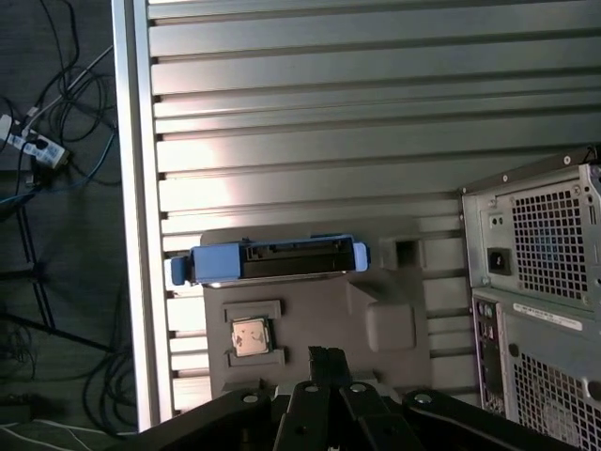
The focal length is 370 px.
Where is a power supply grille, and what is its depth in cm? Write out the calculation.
Pixel: (547, 225)
Opposite edges: (544, 194), (553, 294)
Size in pixels = √((553 - 544)² + (294 - 194)²) = 100 px
Real size ≈ 7.4 cm
Depth = focal length × real size / size in pixels = 370 × 7.4 / 100 = 27.4 cm
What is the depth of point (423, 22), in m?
0.380
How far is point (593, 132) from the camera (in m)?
0.380
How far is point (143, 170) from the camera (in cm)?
38.0
